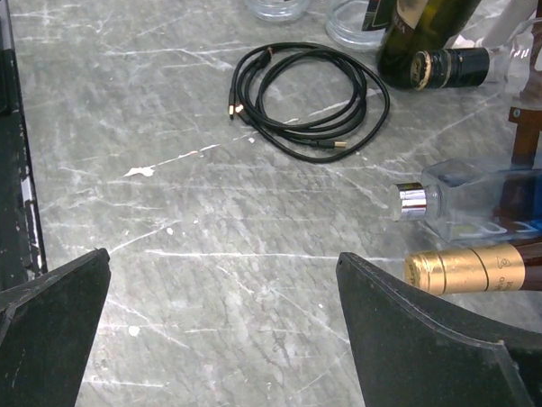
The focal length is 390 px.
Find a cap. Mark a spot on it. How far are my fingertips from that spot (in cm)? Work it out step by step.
Where the fingertips would meet: pixel (220, 261), depth ≈ 14.9 cm
Cap: pixel (407, 192), depth ≈ 32.9 cm
Forward = object depth - fingertip depth = 32.9 - 14.9 = 18.0 cm
Right of the fingertips ≈ 15.1 cm
Down from the fingertips ≈ -3.6 cm
Distance = √(forward² + right² + down²) = √(18.0² + 15.1² + (-3.6)²) = 23.8 cm
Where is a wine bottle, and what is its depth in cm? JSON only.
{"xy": [429, 18], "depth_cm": 38.0}
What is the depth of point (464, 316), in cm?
8.5
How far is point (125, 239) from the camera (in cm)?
41.6
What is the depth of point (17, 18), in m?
0.567
